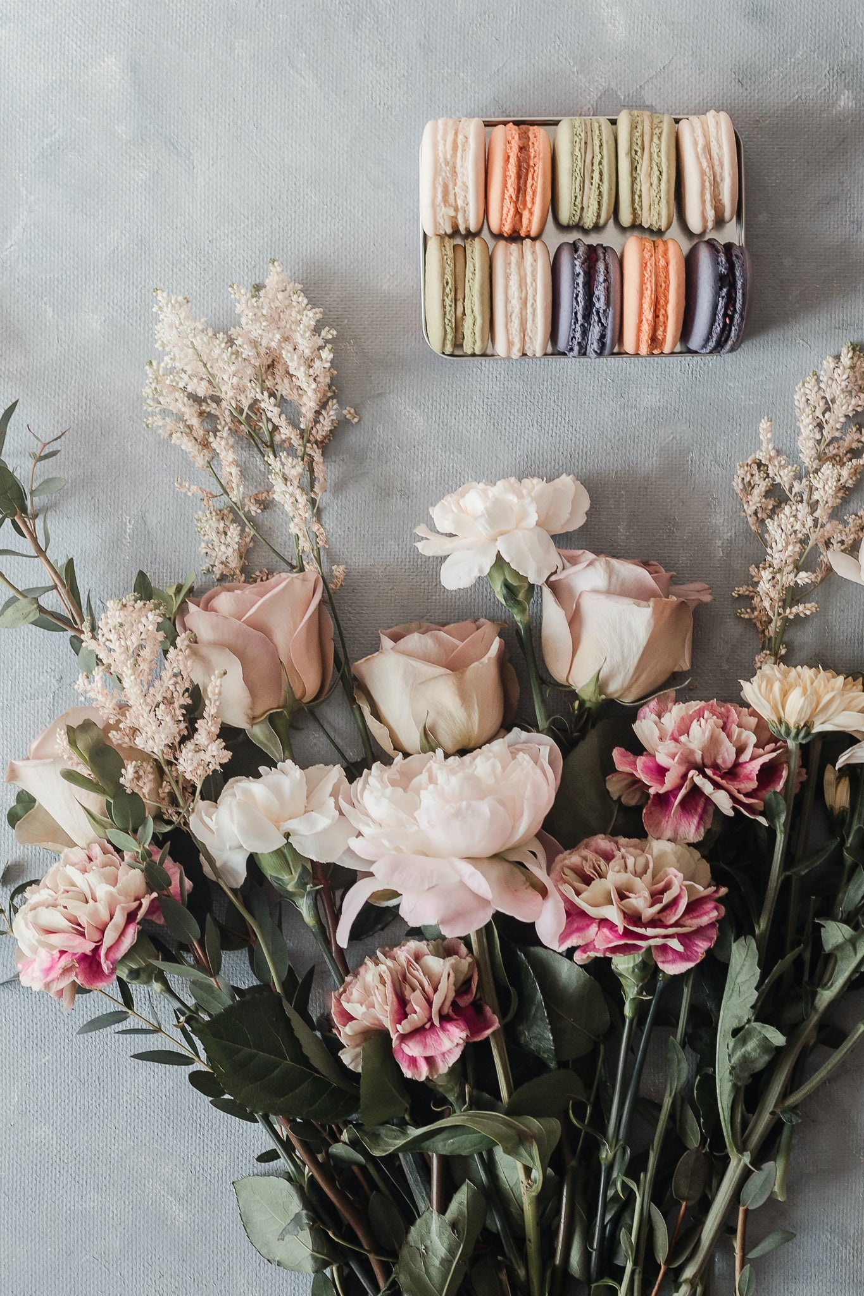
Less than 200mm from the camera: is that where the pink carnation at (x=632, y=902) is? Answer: No.
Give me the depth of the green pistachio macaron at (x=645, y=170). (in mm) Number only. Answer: 445
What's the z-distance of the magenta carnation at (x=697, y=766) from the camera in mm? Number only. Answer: 417
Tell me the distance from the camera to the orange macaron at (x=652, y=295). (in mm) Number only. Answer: 443
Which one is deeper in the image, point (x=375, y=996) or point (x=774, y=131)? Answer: point (x=774, y=131)
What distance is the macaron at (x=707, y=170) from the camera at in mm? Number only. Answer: 445
